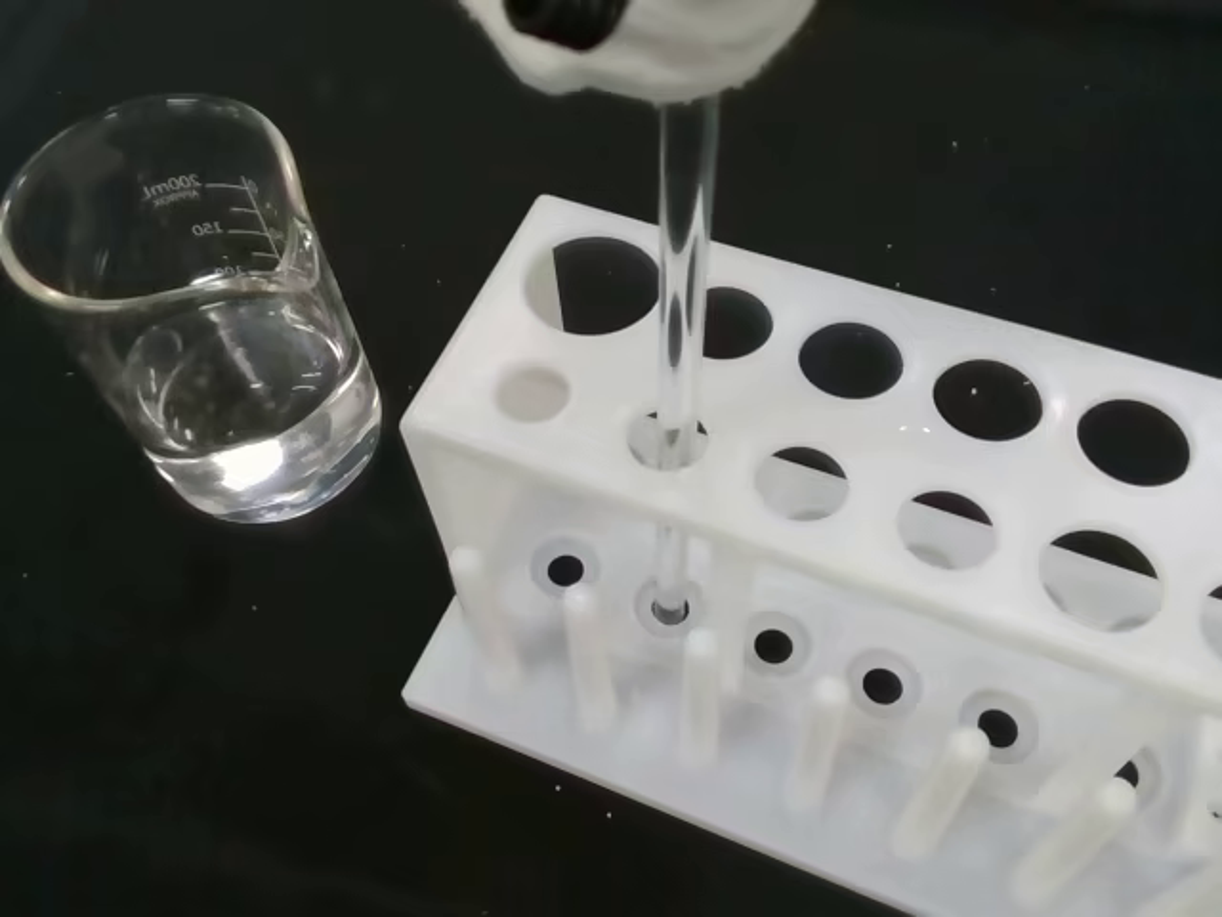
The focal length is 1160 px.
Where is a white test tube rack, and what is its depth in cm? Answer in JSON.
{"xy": [898, 574], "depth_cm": 21.5}
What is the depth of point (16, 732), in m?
0.302
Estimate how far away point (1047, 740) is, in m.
0.282
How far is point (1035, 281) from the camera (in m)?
0.364
